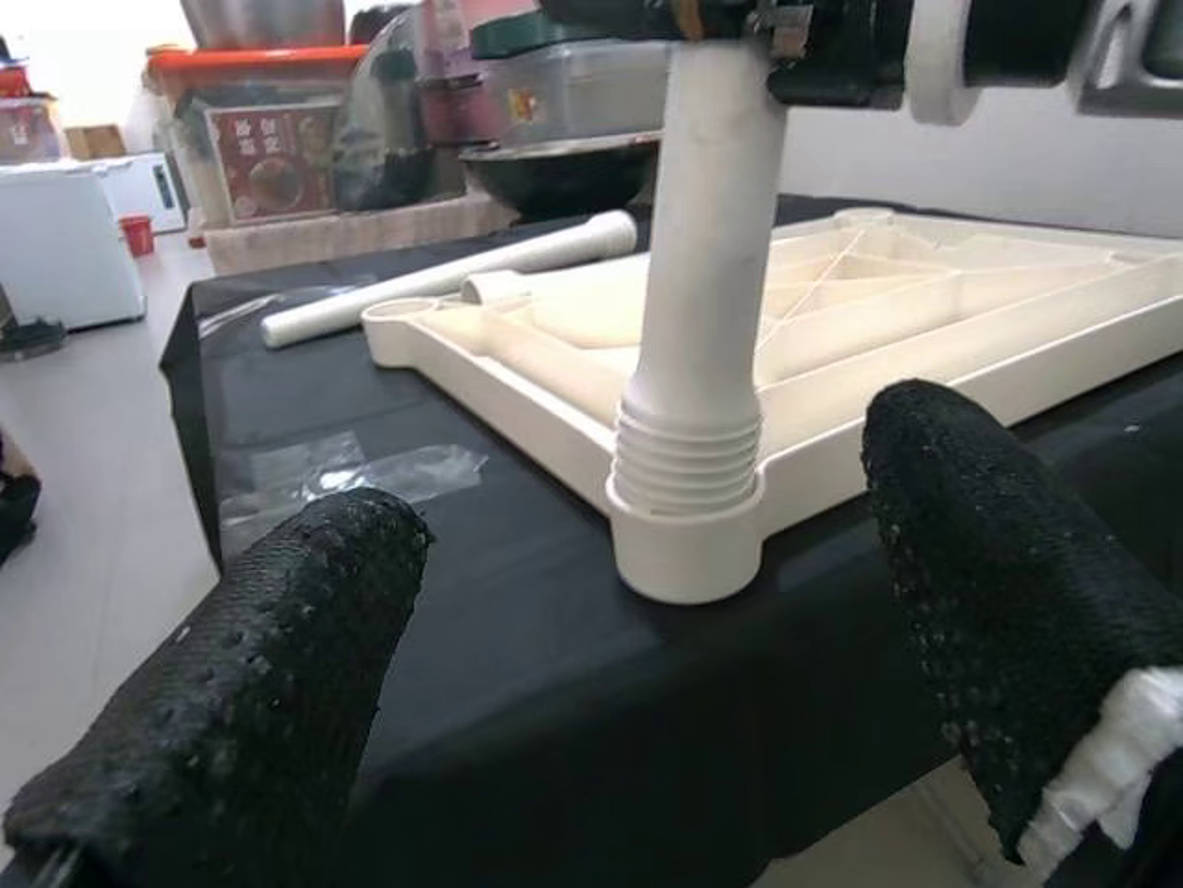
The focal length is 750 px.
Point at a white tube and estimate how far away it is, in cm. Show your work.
Pixel: (688, 407)
Endpoints: (679, 602), (712, 44)
Size in the image = sqrt((712 - 679)**2 + (602 - 44)**2) = 559 px
Real size ~ 17.3 cm
Distance = focal length * real size / size in the image = 750 * 17.3 / 559 = 23.2 cm
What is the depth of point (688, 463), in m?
0.24
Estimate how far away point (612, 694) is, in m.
0.24
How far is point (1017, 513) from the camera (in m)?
0.07
